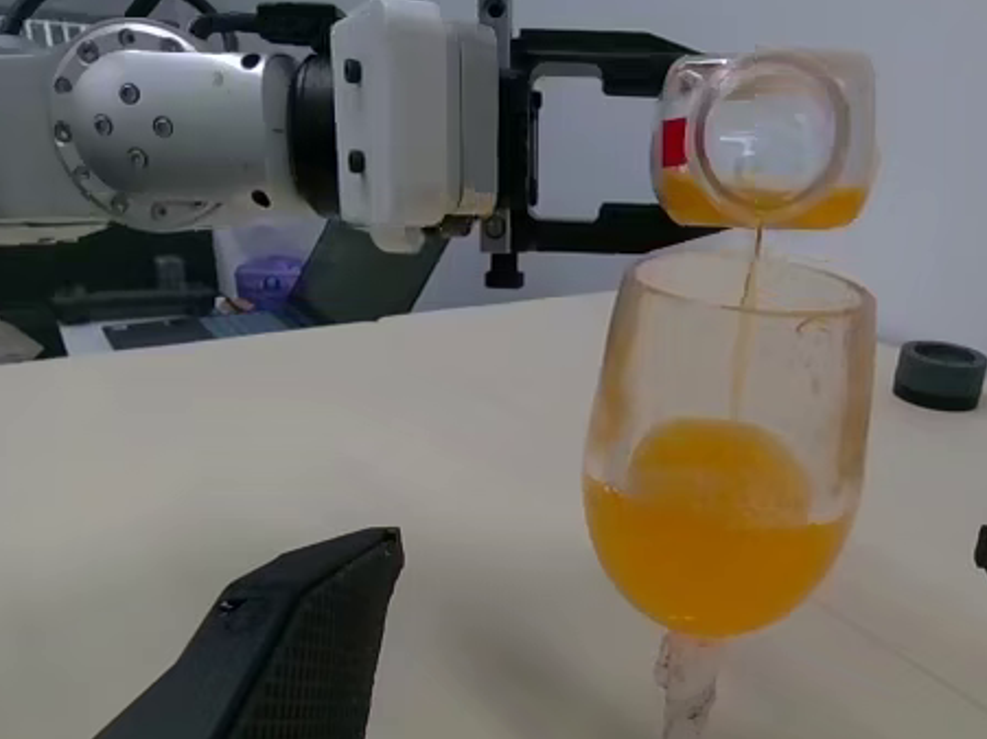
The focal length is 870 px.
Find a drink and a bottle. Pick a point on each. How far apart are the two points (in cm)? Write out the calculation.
Drink: pixel (710, 538), depth ≈ 20.0 cm
Bottle: pixel (762, 134), depth ≈ 18.3 cm
Offset across the image ≈ 8.8 cm
Depth offset = 20.0 - 18.3 = 1.7 cm
Straight-line distance = sqrt(offset across the image^2 + depth offset^2) = sqrt(8.8^2 + 1.7^2) = 9.0 cm
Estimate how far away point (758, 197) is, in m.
0.19
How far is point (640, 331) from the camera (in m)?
0.20
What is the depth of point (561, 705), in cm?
32.0
